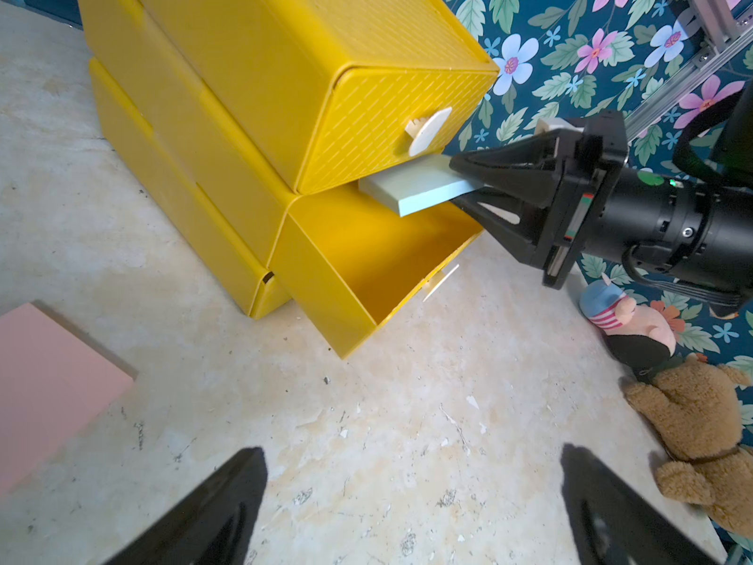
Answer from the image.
Q: The distance from the gripper fingertips to the yellow drawer seen at (322, 73) is what?
A: ~14.0cm
